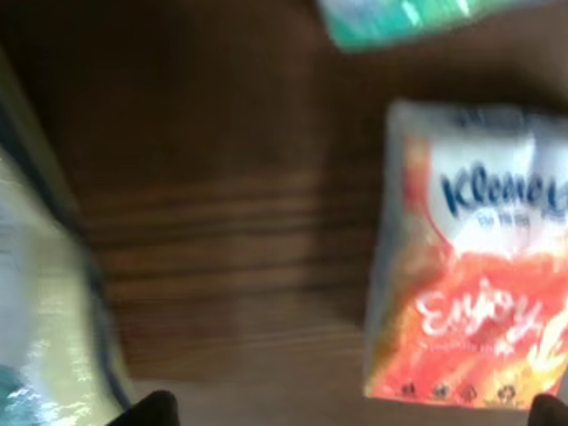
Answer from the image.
How far is the point at (184, 89) to the point at (316, 71), in cm?
about 3.5 cm
Tell me which of the point at (291, 309) and the point at (316, 71) sits nearer to the lens.
the point at (316, 71)
7 cm: is the point at (184, 89) farther than that from the camera? True or false?
true
